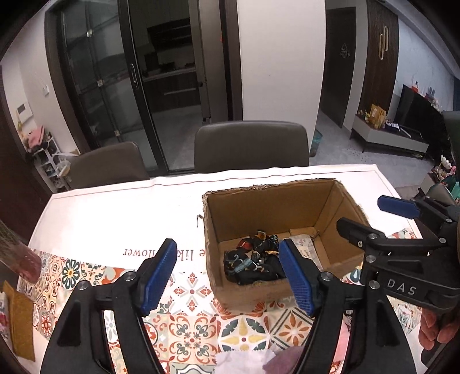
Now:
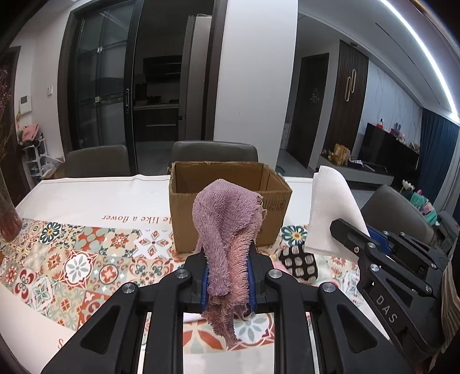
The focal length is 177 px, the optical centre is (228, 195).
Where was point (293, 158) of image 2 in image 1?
[326, 117]
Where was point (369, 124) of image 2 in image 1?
[404, 86]
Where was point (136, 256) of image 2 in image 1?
[175, 312]
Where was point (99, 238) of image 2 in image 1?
hidden
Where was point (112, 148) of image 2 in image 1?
[122, 146]
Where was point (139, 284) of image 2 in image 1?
[185, 347]
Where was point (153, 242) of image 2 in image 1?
[191, 291]
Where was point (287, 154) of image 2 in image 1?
[321, 112]
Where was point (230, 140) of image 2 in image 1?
[261, 105]
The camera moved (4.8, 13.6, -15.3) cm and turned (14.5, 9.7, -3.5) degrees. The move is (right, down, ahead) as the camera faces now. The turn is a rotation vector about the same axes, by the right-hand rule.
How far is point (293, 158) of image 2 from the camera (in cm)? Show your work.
Match in image 1: (326, 117)
Lens distortion: too large to triangulate
Estimated depth ≈ 323.9 cm
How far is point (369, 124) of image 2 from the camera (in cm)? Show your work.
Match in image 1: (404, 86)
Lens distortion: too large to triangulate
Estimated depth ≈ 204.0 cm
